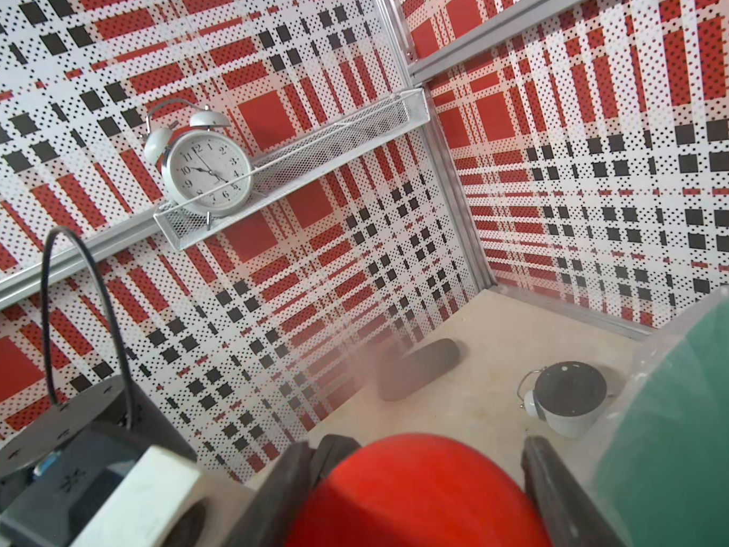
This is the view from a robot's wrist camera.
Question: Identify whichever of the red lid at <420, 508> and the spot at pixel <258, 301> lies farther from the camera.
Answer: spot at pixel <258, 301>

Question: Identify whichever of the spot at pixel <642, 231> and the spot at pixel <281, 68> lies farther from the camera.
Answer: spot at pixel <281, 68>

Question: What's the length of the vector from the red lid at <420, 508> to the spot at pixel <202, 71>? Use centimetres. Roughly is fine. Digits only.
Answer: 67

Question: Using depth, how far is the spot at pixel <166, 385> from the spot at pixel <425, 113>? Use centimetres. Roughly is fine. Digits only.
Answer: 62

Question: How far from the camera would you say the spot at pixel <425, 113> is? Use centimetres. Roughly is fine. Digits only.
Answer: 61

Question: is the camera less than 100 centimetres away from the spot at pixel <166, 385>
(Y/N)
Answer: Y

Question: Where along the depth axis is the spot at pixel <385, 123>, counting from the camera? Use centimetres. Roughly is fine. Digits only.
Answer: 63

